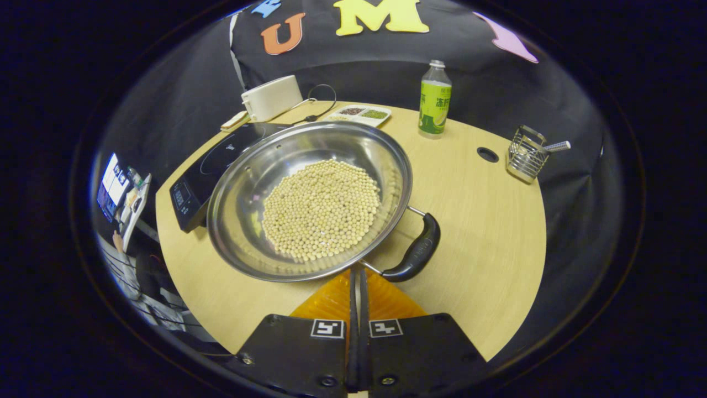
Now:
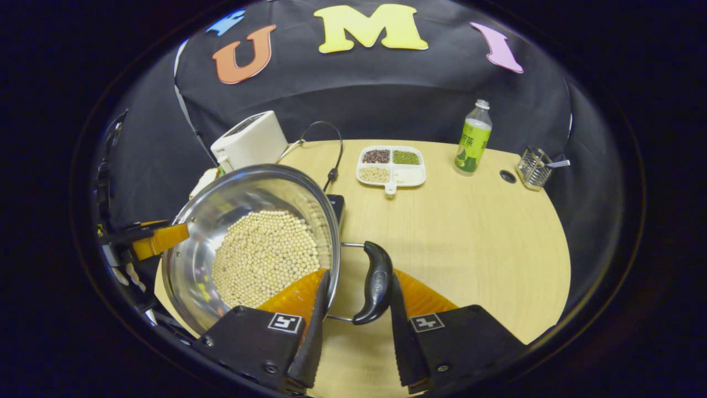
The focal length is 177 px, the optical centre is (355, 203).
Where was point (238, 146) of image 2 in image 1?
[257, 95]
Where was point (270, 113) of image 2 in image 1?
[292, 76]
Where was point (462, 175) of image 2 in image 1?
[424, 137]
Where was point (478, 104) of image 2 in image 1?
[431, 62]
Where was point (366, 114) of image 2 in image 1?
[370, 84]
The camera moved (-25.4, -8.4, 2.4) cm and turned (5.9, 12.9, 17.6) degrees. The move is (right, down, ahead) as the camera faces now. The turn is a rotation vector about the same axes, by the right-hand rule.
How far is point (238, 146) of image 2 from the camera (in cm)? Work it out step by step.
Match in image 1: (257, 95)
Lens distortion: too large to triangulate
Depth ≈ 32.9 cm
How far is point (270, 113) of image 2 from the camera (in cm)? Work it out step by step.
Match in image 1: (292, 76)
Lens distortion: too large to triangulate
Depth ≈ 42.4 cm
